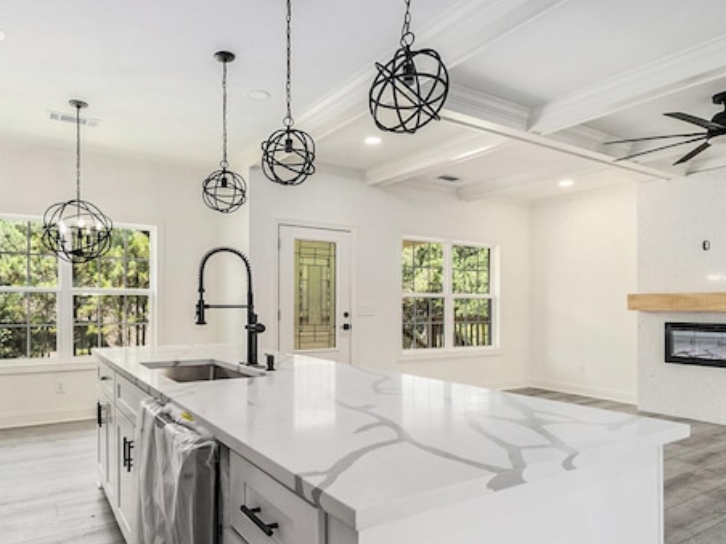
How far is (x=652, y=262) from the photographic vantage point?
19.8ft

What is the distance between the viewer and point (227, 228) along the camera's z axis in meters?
5.69

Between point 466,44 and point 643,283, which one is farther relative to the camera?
point 643,283

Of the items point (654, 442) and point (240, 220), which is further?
point (240, 220)

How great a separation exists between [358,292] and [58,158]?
11.3ft

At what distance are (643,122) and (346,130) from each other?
2.46 meters

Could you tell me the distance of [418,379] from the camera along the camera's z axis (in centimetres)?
208

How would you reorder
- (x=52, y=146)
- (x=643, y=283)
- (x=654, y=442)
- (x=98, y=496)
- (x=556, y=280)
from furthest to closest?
(x=556, y=280), (x=643, y=283), (x=52, y=146), (x=98, y=496), (x=654, y=442)

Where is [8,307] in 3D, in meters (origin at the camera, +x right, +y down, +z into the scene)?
(-3.43, 0.34, 4.71)

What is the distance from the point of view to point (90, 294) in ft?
16.8

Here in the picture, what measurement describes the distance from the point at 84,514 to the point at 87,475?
690 mm

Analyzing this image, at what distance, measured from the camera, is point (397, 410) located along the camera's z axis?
152 centimetres

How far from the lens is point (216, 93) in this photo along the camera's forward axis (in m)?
3.80

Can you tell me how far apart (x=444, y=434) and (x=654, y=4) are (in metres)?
2.70

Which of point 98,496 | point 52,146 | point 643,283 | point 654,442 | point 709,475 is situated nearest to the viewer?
point 654,442

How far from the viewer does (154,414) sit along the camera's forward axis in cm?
162

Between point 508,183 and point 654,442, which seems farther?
point 508,183

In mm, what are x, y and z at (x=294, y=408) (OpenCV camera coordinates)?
(-206, 407, 1521)

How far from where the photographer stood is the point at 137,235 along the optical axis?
5.41 metres

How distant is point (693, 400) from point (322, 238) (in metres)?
4.25

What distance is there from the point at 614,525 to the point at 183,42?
3140 millimetres

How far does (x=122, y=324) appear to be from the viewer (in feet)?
17.3

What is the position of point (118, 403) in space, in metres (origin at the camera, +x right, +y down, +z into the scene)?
(-1.22, 0.65, 2.45)
